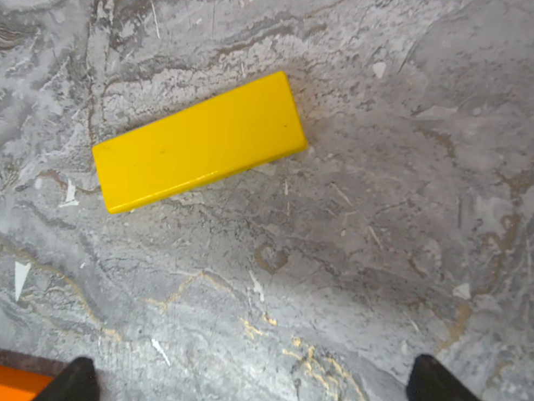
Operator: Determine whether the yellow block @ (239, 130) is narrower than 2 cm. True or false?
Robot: False.
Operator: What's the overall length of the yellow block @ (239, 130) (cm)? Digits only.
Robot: 9.1
